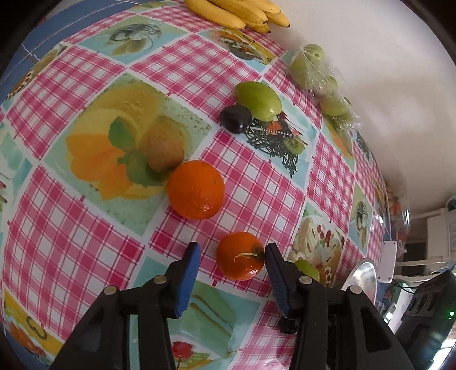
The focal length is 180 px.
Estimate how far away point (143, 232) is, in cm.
11.4
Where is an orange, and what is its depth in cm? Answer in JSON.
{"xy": [195, 186], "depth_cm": 10.5}
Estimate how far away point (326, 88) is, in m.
0.21
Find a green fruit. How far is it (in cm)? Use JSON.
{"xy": [257, 96], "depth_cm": 15.1}
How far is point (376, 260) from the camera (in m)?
0.31
